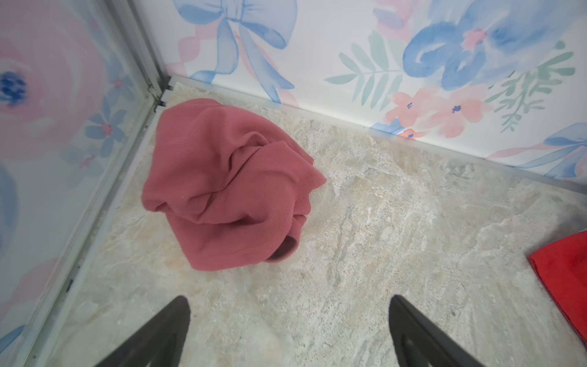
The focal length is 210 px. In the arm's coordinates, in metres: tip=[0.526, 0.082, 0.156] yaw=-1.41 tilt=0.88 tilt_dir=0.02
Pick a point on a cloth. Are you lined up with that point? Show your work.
Cloth: pixel (229, 184)
Spot straight below the gripper: (266, 291)
Offset right in the picture ≈ -0.042 m
Offset up in the picture ≈ 0.089 m
Picture right, in the arm's axes = (cos(yaw), sin(yaw)) = (cos(-1.41), sin(-1.41)) = (0.160, -0.987)
Picture up, in the arm's axes = (-sin(yaw), cos(yaw)) = (0.987, 0.160)
Move = offset right × picture right + offset up × picture up = -0.042 × (0.160, -0.987) + 0.089 × (0.987, 0.160) = (0.081, 0.056) m
Target = tip + move = (0.526, 0.082) + (0.081, 0.056) = (0.607, 0.138) m
Distance to move = √(0.081² + 0.056²) = 0.098 m
Lined up (within 0.02 m)? 0.098 ≥ 0.02, so no
